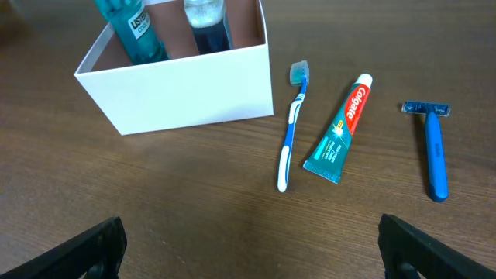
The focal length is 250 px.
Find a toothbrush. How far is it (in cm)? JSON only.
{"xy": [300, 70], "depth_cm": 32.6}
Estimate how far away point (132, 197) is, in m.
0.26
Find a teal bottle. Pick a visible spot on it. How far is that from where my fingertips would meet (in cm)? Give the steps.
Where the fingertips would meet: pixel (245, 230), depth ≈ 9.5 cm
Teal bottle: pixel (125, 12), depth ≈ 29.3 cm
Ahead = object depth - fingertip depth = 29.3 - 9.5 = 19.8 cm
Right of the fingertips ≈ -14.1 cm
Down from the fingertips ≈ -18.2 cm
Total distance = √(ahead² + right² + down²) = √(19.8² + (-14.1)² + (-18.2)²) = 30.4 cm
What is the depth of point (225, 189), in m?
0.24
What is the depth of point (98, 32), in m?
0.54
